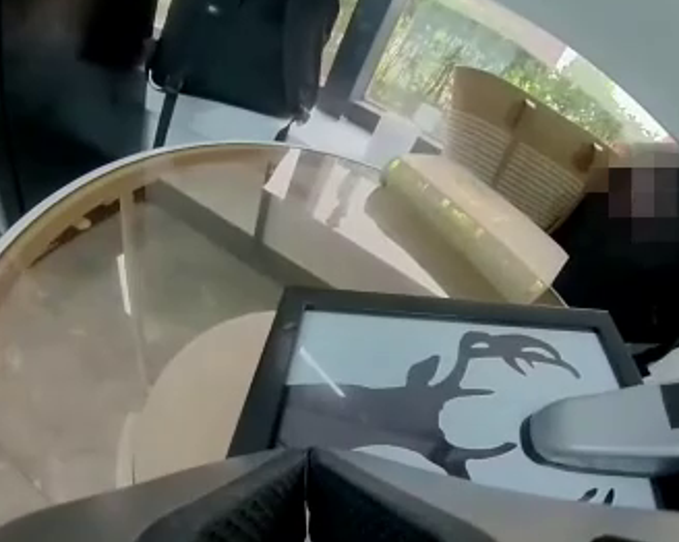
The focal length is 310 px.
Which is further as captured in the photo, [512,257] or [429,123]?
[429,123]

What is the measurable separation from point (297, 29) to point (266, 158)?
0.402 m

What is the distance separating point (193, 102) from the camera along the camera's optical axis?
62.3cm

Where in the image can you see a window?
(452, 32)

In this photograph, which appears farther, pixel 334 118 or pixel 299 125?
pixel 334 118

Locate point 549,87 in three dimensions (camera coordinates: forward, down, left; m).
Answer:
(0.698, -0.482, -0.554)

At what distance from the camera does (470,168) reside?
1.851 feet

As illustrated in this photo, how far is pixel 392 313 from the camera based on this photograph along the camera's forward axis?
0.521ft

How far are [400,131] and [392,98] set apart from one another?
31.8 centimetres

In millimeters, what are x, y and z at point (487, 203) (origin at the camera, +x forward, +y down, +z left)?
(381, -86, -187)

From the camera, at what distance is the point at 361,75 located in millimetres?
756

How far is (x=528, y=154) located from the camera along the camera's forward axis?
1.704 feet

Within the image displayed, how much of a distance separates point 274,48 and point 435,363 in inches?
26.04

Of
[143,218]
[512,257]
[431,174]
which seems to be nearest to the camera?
[143,218]

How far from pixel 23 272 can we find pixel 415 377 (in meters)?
0.244

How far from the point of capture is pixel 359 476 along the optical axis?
79mm

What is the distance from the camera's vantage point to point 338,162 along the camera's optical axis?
401mm

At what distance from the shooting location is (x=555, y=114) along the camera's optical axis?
48.8cm
